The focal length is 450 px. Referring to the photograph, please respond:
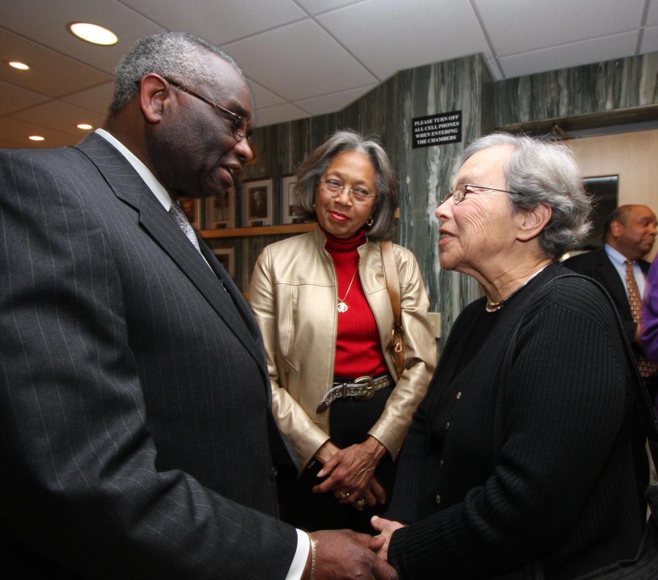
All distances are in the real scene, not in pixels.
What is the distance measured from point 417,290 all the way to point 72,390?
1.47m

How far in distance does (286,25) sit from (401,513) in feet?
8.30

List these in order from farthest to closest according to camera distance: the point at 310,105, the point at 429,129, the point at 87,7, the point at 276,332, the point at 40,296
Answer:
the point at 310,105, the point at 429,129, the point at 87,7, the point at 276,332, the point at 40,296

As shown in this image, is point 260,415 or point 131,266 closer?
point 131,266

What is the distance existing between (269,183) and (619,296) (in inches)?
118

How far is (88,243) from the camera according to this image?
666 mm

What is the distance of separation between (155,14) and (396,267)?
1.96 meters

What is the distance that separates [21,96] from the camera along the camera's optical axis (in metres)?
3.64

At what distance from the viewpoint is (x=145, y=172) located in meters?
0.94

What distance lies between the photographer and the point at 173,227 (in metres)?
0.90

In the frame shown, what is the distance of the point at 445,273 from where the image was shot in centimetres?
299

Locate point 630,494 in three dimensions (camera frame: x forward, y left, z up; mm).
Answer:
(953, -632, -429)

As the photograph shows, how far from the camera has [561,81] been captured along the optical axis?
10.4 feet

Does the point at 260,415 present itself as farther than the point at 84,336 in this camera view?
Yes

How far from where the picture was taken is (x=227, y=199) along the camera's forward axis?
4.51m

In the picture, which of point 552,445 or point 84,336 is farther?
point 552,445

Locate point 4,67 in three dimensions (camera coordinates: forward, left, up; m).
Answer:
(3.14, 2.24, 1.54)

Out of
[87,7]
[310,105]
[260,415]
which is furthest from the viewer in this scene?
[310,105]

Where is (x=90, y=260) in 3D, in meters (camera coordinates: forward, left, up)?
(0.66, 0.35, 0.04)

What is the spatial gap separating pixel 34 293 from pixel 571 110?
354 cm

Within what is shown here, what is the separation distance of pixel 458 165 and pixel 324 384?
72.5 inches

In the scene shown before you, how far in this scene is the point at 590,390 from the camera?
85 cm

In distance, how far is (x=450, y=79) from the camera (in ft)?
9.64
